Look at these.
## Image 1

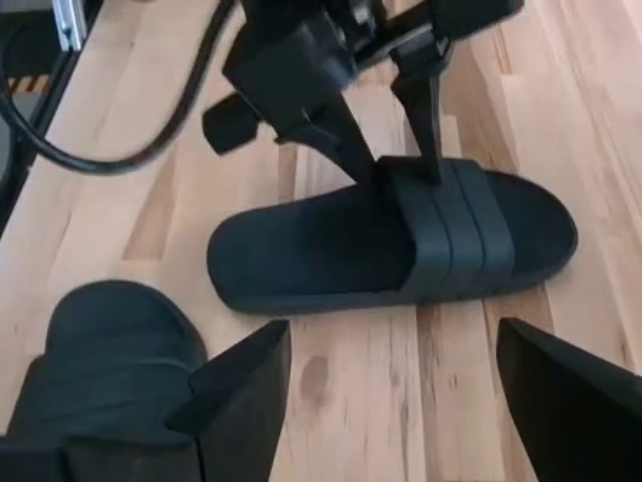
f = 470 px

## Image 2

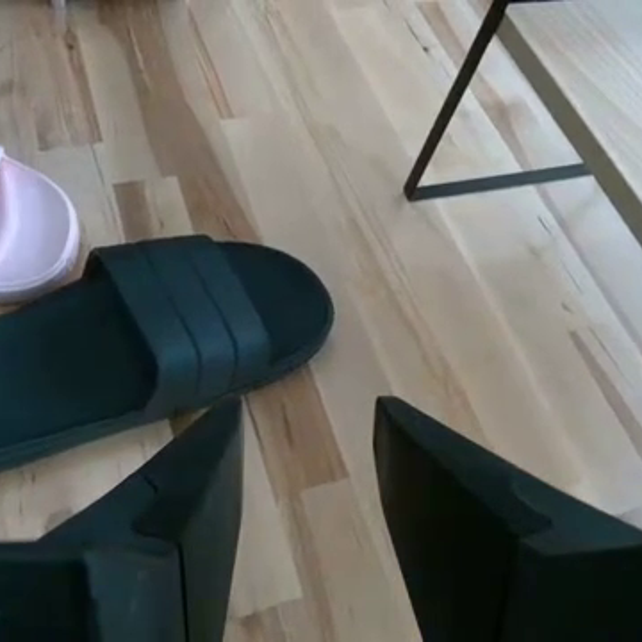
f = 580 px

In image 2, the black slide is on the left.
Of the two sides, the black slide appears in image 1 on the right.
